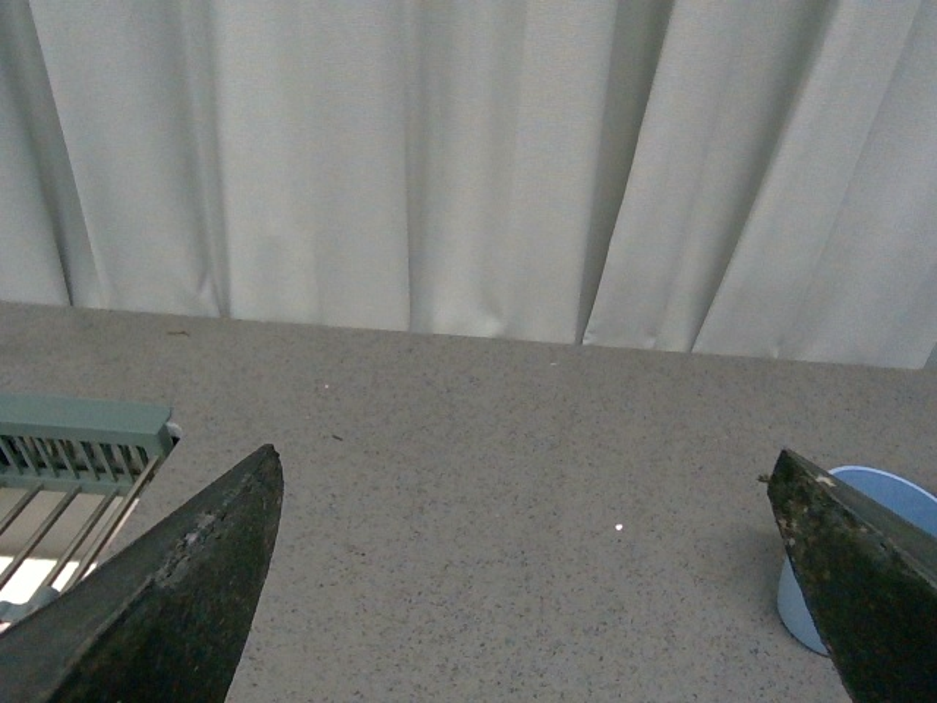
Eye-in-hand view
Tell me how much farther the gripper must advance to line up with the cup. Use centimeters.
20.8
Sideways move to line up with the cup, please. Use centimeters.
28.1 to the right
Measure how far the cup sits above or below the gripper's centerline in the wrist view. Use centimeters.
20.1 down
